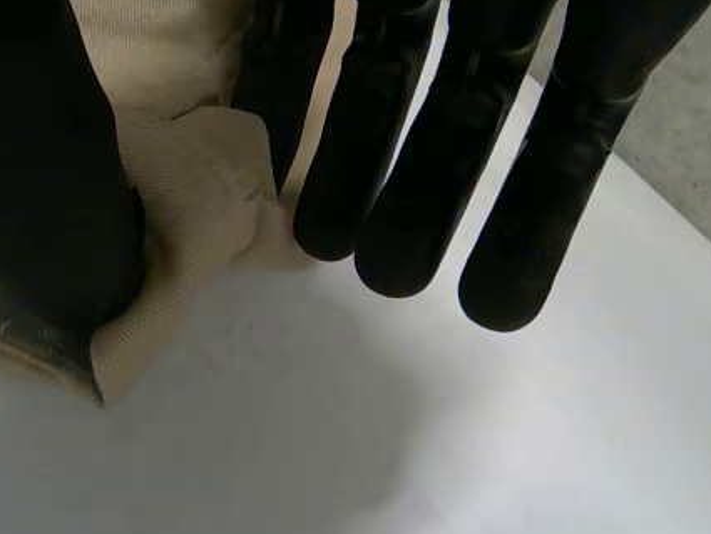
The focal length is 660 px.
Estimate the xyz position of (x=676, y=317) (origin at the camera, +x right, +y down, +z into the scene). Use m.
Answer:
(0.163, 0.026, 0.348)

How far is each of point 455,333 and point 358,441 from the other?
2.42 inches

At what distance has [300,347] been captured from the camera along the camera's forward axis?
0.15 meters

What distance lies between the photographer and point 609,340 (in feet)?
0.87

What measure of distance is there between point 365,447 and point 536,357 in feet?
0.31

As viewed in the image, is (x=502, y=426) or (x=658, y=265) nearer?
(x=502, y=426)

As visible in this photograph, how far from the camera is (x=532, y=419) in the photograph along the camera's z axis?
0.19 m

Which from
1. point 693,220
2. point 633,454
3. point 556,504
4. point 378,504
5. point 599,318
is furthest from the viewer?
point 693,220

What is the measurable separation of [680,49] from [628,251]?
12.27 inches

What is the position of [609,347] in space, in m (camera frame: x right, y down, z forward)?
(0.098, 0.031, 0.262)

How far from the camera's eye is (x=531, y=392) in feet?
0.65

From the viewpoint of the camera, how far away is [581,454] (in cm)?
19.1

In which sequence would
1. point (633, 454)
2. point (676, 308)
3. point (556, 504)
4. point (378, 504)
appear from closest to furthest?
point (378, 504) → point (556, 504) → point (633, 454) → point (676, 308)

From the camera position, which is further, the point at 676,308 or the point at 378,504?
the point at 676,308

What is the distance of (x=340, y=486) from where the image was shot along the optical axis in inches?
5.09

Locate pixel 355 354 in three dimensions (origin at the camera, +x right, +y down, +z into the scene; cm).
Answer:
(0.0, 2.1, 15.9)

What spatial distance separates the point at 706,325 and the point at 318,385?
0.30 m

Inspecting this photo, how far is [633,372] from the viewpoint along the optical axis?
0.26m

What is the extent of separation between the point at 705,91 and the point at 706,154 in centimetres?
5.4

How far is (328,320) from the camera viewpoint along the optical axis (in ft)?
0.53

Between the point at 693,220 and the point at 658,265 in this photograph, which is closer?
the point at 658,265

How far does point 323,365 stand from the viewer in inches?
5.89

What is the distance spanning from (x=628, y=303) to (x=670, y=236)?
212mm
